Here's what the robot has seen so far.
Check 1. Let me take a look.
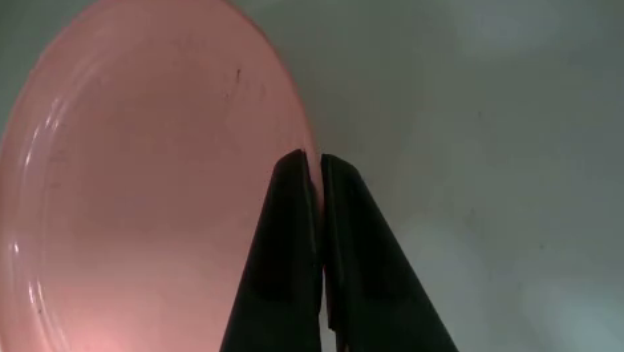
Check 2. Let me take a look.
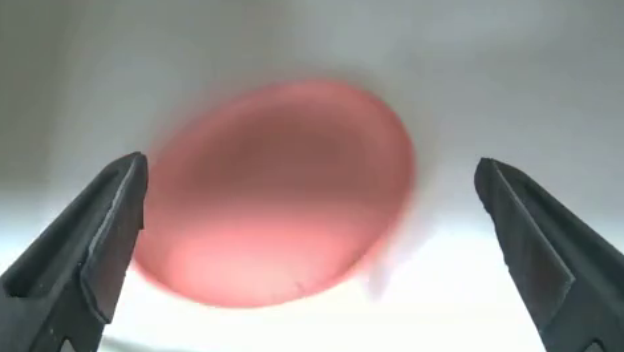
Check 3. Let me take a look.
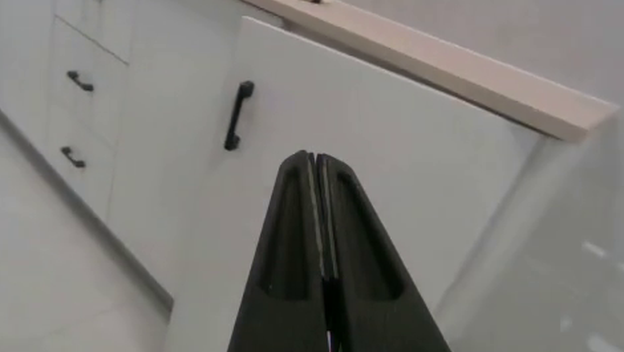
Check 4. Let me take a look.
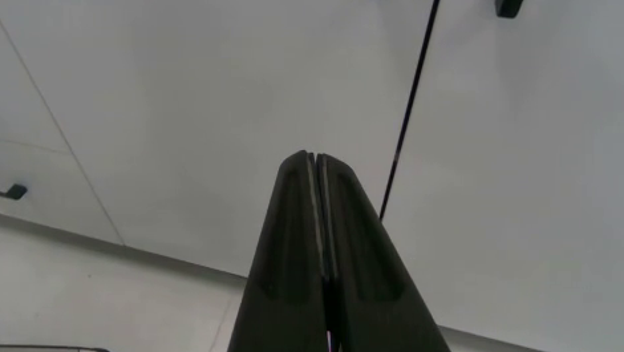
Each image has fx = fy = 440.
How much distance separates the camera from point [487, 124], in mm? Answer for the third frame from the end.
270

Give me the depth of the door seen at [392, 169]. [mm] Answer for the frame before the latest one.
584

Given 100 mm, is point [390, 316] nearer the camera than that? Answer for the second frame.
no

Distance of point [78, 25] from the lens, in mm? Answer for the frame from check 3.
1058

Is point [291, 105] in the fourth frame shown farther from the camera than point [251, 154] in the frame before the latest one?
no

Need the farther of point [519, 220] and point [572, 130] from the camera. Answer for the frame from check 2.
point [572, 130]

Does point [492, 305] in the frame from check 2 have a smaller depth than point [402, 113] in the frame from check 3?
yes

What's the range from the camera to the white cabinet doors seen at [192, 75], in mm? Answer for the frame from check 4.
406

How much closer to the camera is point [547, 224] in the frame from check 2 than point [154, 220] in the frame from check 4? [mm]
522

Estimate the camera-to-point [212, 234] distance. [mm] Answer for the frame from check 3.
817

